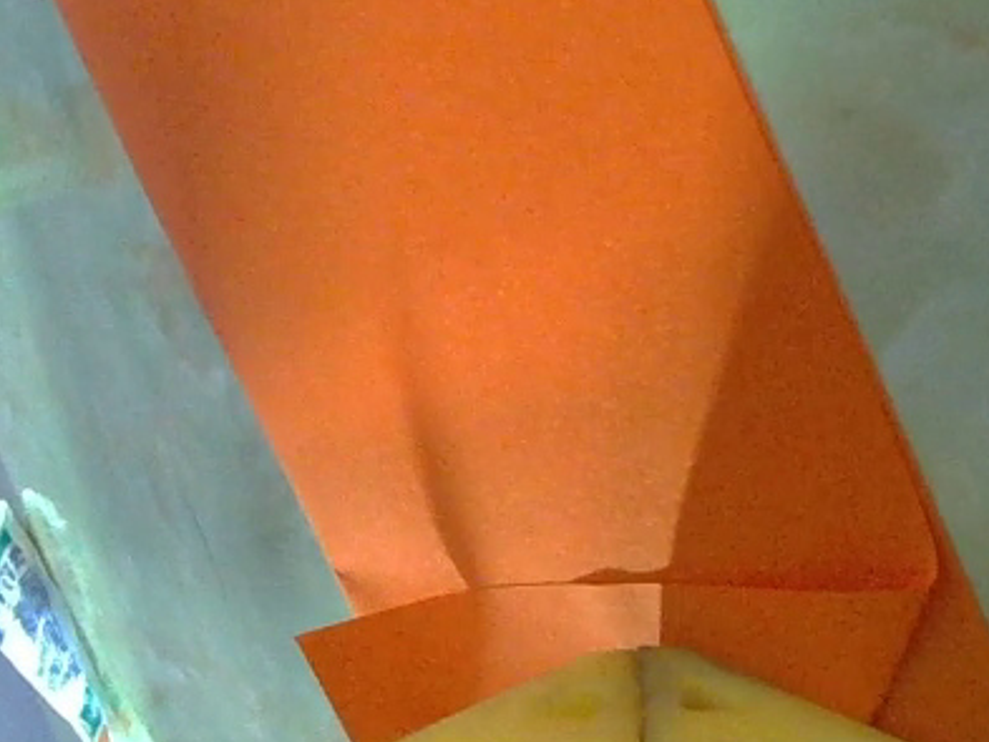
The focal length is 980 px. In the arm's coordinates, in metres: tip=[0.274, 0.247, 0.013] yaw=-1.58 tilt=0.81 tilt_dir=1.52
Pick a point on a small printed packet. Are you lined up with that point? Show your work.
Small printed packet: at (51, 655)
Spot straight below the gripper: (659, 686)
Error right in the image: about -0.321 m
Error up in the image: about -0.193 m, after correcting for the viewing angle (in raw pixels, the point is above the landing spot)
Image right, in the arm's axes = (cos(yaw), sin(yaw)) = (cos(-1.58), sin(-1.58)) = (-0.009, -1.000)
Image up, in the arm's axes = (-sin(yaw), cos(yaw)) = (1.000, -0.009)
Move = error right * image right + error up * image up = -0.321 * (-0.009, -1.000) + (-0.193) * (1.000, -0.009) = (-0.190, 0.323) m
New position = tip + move = (0.274, 0.247) + (-0.190, 0.323) = (0.084, 0.570) m
Distance to move = sqrt((-0.190)^2 + 0.323^2) = 0.375 m
Lined up (within 0.02 m)? 0.375 >= 0.02, so no
